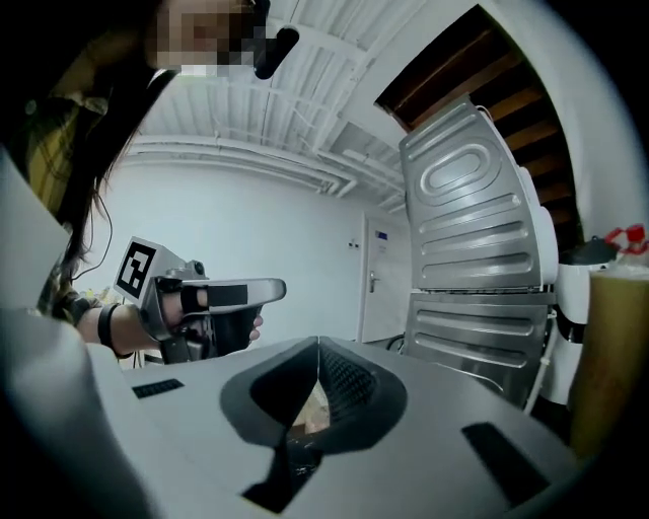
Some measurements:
**Question:** What's the depth of the surface at [355, 291] in this frame? Answer in m.
**Answer:** 2.13

**Question:** What's the depth of the surface at [397, 319] in this frame? Answer in m.
**Answer:** 2.36

**Question:** What's the depth of the surface at [450, 217] in this frame? Answer in m.
**Answer:** 0.45

**Question:** What's the depth of the surface at [278, 232] in this frame? Answer in m.
**Answer:** 1.82

**Question:** What's the depth of the surface at [395, 236] in this frame? Answer in m.
**Answer:** 2.57

**Question:** What's the depth of the surface at [351, 245] in this frame? Answer in m.
**Answer:** 2.19

**Question:** Estimate the true distance between the surface at [278, 232] and the surface at [395, 236]. Answer in m.
**Answer:** 2.01

